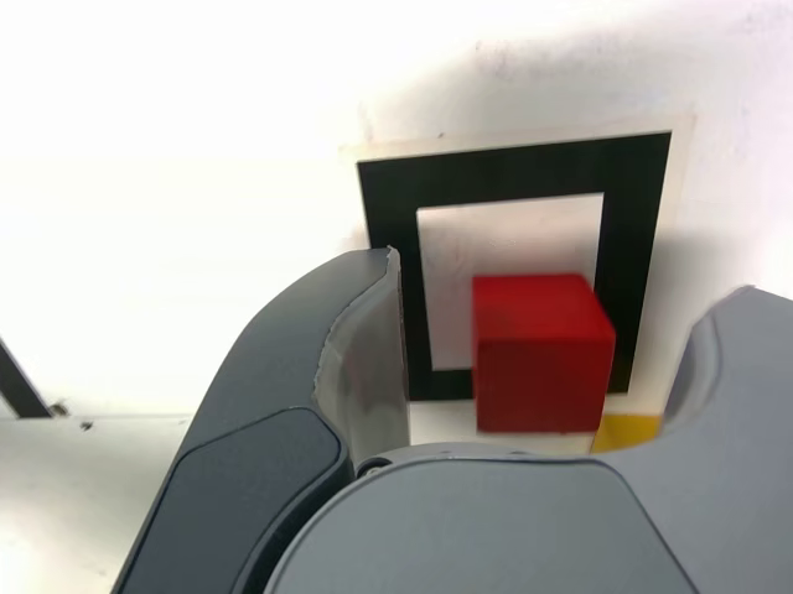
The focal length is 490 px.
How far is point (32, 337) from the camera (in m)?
0.209
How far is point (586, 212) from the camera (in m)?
0.160
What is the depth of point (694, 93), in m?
0.139
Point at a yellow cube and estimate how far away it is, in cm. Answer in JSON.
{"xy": [627, 432], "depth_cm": 20.4}
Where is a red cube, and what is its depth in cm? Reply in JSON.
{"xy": [542, 350], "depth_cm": 14.3}
